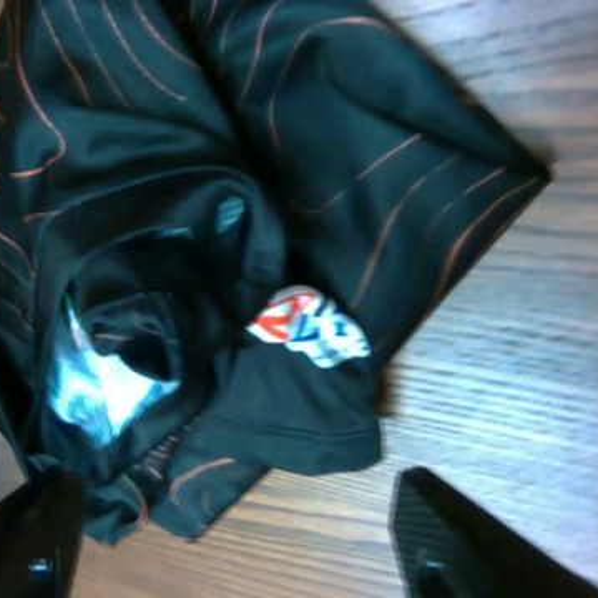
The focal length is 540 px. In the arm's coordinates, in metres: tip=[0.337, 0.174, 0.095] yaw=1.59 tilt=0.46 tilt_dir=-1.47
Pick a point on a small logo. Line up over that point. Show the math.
Small logo: at (301, 323)
Where the gripper would land: (358, 306)
Offset right in the image ≈ -0.015 m
Offset up in the image ≈ -0.007 m
Image right, in the arm's axes = (cos(yaw), sin(yaw)) = (cos(1.59), sin(1.59)) = (-0.019, 1.000)
Image up, in the arm's axes = (-sin(yaw), cos(yaw)) = (-1.000, -0.019)
Move = offset right * image right + offset up * image up = -0.015 * (-0.019, 1.000) + (-0.007) * (-1.000, -0.019) = (0.007, -0.015) m
New position = tip + move = (0.337, 0.174) + (0.007, -0.015) = (0.344, 0.159) m
Length of the move = sqrt(0.007^2 + (-0.015)^2) = 0.017 m
Lined up before moving (within 0.02 m)? 0.017 < 0.02, so yes
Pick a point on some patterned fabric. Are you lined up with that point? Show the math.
Patterned fabric: at (228, 150)
Where the gripper would land: (358, 306)
Offset right in the image ≈ -0.040 m
Offset up in the image ≈ 0.042 m
Image right, in the arm's axes = (cos(yaw), sin(yaw)) = (cos(1.59), sin(1.59)) = (-0.019, 1.000)
Image up, in the arm's axes = (-sin(yaw), cos(yaw)) = (-1.000, -0.019)
Move = offset right * image right + offset up * image up = -0.040 * (-0.019, 1.000) + 0.042 * (-1.000, -0.019) = (-0.041, -0.041) m
New position = tip + move = (0.337, 0.174) + (-0.041, -0.041) = (0.296, 0.133) m
Length of the move = sqrt((-0.041)^2 + (-0.041)^2) = 0.058 m
Lined up (within 0.02 m)? 0.058 >= 0.02, so no
